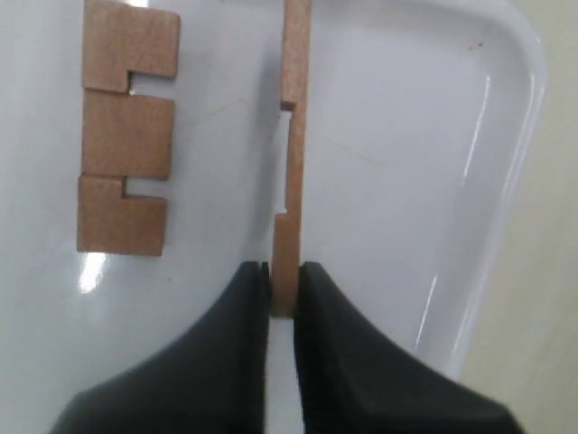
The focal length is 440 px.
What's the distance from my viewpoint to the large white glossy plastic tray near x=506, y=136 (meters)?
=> About 0.162 meters
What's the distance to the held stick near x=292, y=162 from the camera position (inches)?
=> About 4.4 inches
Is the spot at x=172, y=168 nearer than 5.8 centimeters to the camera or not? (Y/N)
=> N
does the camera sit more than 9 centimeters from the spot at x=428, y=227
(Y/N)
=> Y
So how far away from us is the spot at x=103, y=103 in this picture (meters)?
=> About 0.131 meters
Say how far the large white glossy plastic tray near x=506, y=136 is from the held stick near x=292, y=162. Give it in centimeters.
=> About 9.4 centimeters
